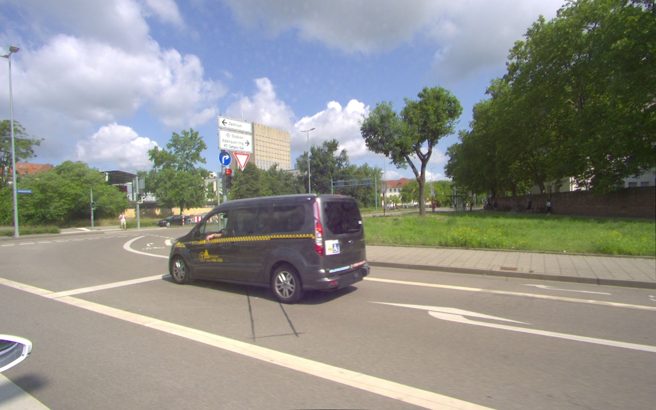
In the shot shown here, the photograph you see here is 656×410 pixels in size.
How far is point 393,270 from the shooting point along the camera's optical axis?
28.9 feet

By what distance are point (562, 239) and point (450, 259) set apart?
5.43 meters

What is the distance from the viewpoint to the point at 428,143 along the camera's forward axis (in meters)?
27.3

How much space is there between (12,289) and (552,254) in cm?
1322

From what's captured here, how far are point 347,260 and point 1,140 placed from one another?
74.8 m

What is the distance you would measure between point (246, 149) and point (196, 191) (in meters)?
36.9

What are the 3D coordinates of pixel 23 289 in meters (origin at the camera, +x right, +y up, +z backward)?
(-6.19, -1.53, -6.81)

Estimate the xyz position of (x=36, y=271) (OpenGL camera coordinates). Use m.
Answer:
(-7.81, -1.56, -8.98)

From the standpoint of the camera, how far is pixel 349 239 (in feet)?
19.1

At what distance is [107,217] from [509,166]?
182 feet

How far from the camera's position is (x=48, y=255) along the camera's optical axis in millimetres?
12461

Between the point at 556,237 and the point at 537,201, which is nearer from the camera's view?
the point at 556,237

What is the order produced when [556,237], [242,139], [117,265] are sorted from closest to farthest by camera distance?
[117,265] < [556,237] < [242,139]

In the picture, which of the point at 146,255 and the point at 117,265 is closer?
the point at 117,265

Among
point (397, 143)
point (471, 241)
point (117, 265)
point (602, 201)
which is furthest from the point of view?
point (602, 201)

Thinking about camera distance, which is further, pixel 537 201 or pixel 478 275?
pixel 537 201

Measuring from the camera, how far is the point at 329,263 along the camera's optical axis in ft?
17.9

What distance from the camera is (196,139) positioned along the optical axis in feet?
188

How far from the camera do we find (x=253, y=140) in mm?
14698

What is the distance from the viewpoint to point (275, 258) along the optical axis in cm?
571

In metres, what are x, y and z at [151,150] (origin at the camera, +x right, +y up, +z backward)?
(-28.53, 9.38, -54.10)

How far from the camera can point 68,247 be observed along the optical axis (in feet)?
49.8

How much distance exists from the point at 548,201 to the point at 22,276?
4146 cm
